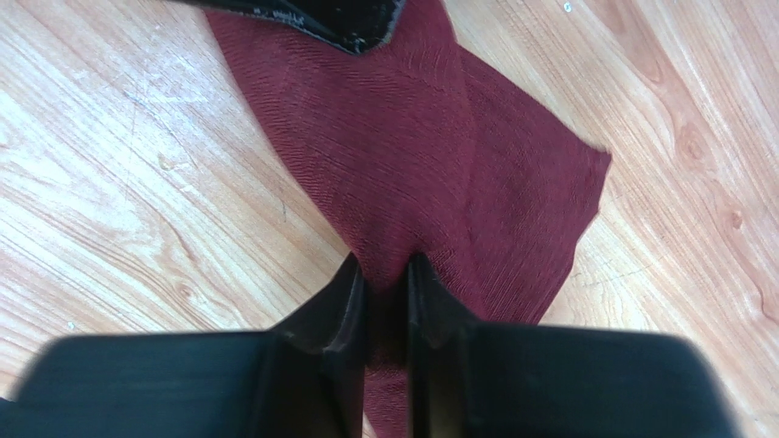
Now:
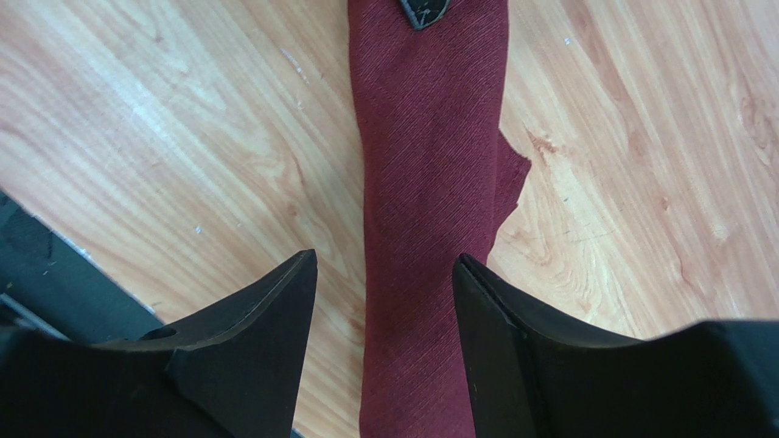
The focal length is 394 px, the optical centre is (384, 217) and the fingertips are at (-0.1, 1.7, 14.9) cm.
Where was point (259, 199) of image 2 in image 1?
[138, 282]
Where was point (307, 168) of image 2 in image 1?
[193, 240]
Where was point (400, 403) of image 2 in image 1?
out of view
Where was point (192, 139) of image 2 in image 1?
[35, 223]
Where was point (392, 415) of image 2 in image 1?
out of view
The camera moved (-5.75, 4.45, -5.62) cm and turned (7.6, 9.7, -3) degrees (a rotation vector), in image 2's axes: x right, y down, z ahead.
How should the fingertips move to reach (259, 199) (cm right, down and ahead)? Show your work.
Match in image 1: (138, 282)
Lens distortion: small
Corrected for the turn = (138, 282) rotated by (-7.6, -9.7, 3) degrees = (17, 333)
Shift in x = 17 − 259 = -242 px
Pixels from centre = 17 − 384 = -367 px
Depth = (focal length × move right − pixels from centre × move ahead) ÷ shift = (394 × (-5.75) − (-367) × (-5.62)) ÷ (-242) = (-2265.5 − 2062.54) ÷ (-242) = -4328.04 ÷ (-242) = 17.9 cm
Right of the camera = (x − centre x) × depth ÷ focal length = (259 − 384) × 17.9 ÷ 394 = -5.7 cm
Down from the camera = (y − centre y) × depth ÷ focal length = (199 − 217) × 17.9 ÷ 394 = -0.8 cm
From the fingertips = (right, down, depth) − fingertips = (-5.7, -0.8, 17.9) − (-0.1, 1.7, 14.9) = (-5.6, -2.5, 3.0) cm
Between the fingers? no
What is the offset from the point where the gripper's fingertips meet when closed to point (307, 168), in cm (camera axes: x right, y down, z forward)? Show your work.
Match in image 1: (193, 240)
Lens distortion: small
Corrected for the turn = (193, 240) rotated by (-7.6, -9.7, 3) degrees = (96, 285)
Shift in x = 96 − 307 = -211 px
Pixels from centre = 96 − 384 = -288 px
Depth = (focal length × move right − pixels from centre × move ahead) ÷ shift = (394 × (-5.75) − (-288) × (-5.62)) ÷ (-211) = (-2265.5 − 1618.56) ÷ (-211) = -3884.06 ÷ (-211) = 18.4 cm
Right of the camera = (x − centre x) × depth ÷ focal length = (307 − 384) × 18.4 ÷ 394 = -3.6 cm
Down from the camera = (y − centre y) × depth ÷ focal length = (168 − 217) × 18.4 ÷ 394 = -2.3 cm
From the fingertips = (right, down, depth) − fingertips = (-3.6, -2.3, 18.4) − (-0.1, 1.7, 14.9) = (-3.5, -4.0, 3.5) cm
Between the fingers? no
